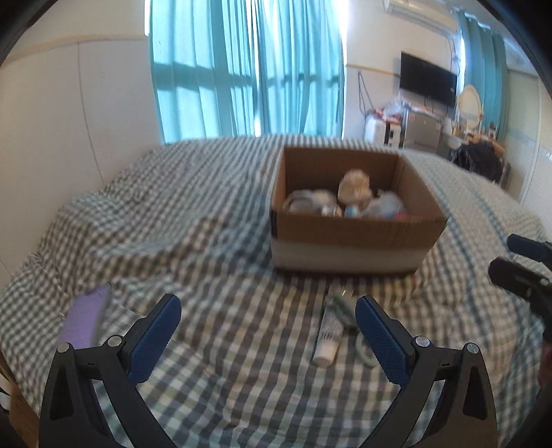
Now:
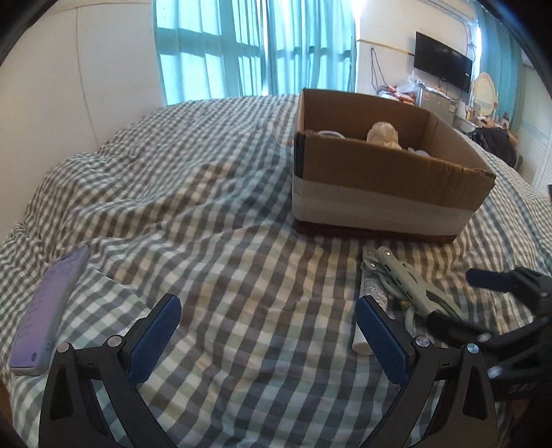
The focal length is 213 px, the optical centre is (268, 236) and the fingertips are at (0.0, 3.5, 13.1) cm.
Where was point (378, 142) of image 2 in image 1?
[348, 191]
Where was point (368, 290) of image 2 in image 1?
[327, 320]
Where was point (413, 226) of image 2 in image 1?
[372, 266]
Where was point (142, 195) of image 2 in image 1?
[150, 239]
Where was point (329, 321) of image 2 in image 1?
[297, 342]
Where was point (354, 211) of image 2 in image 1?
[319, 260]
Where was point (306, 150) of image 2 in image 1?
[278, 221]
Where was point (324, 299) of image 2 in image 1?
[294, 327]
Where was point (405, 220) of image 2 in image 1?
[363, 263]
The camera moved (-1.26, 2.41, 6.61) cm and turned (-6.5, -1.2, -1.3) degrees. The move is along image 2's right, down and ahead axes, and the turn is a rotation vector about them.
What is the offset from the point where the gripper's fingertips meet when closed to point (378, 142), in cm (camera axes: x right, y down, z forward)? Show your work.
Same point in image 1: (348, 191)
Lens distortion: too large to triangulate
Estimated depth ≈ 24.9 cm
Right of the camera ≈ 15.5 cm
Down from the camera ≈ -13.3 cm
Offset = (right, down, depth) - fingertips = (15.5, -13.3, 24.9) - (0.0, 3.5, 13.1) = (15.5, -16.8, 11.8) cm
Between the fingers? no
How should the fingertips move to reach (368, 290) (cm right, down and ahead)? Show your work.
Same point in image 1: (327, 320)
Lens distortion: too large to triangulate
Estimated depth ≈ 15.1 cm
Right of the camera ≈ 7.9 cm
Down from the camera ≈ 4.2 cm
Offset = (right, down, depth) - fingertips = (7.9, 4.2, 15.1) - (0.0, 3.5, 13.1) = (7.9, 0.7, 2.0) cm
Between the fingers? no
